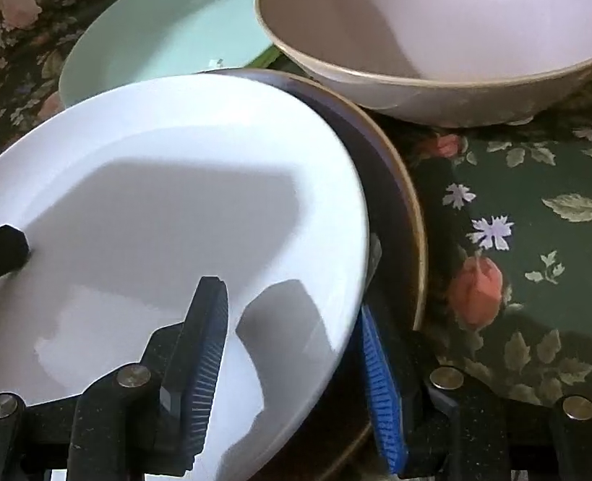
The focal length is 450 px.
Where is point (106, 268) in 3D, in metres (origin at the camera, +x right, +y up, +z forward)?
(-0.072, -0.012, 0.161)

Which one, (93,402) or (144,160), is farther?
(144,160)

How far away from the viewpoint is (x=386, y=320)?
0.330ft

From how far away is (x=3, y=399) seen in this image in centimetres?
6.7

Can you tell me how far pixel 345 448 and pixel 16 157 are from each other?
19.3 centimetres

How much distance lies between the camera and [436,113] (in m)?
0.13

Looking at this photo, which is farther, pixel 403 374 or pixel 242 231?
pixel 242 231

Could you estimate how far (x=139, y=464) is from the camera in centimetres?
6.5

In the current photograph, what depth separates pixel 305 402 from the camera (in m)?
0.10

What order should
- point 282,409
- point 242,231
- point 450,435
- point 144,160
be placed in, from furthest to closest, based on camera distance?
point 144,160
point 242,231
point 282,409
point 450,435

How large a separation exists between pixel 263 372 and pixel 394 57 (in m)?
0.15

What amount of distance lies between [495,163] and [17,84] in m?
0.37

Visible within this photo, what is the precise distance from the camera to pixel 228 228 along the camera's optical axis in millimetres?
154

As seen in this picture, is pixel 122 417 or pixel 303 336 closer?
pixel 122 417

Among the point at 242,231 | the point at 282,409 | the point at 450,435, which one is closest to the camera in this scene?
the point at 450,435

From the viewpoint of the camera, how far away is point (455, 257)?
0.14 m

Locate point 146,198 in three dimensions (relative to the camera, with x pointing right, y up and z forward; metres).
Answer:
(-0.061, 0.016, 0.174)

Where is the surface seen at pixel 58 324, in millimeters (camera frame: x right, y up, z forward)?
(-89, -34, 150)

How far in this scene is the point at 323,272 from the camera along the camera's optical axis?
4.87 inches

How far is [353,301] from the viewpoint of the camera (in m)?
0.11

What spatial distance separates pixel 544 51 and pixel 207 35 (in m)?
0.20

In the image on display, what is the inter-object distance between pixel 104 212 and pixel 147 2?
0.706ft

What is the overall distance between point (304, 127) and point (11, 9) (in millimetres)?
340
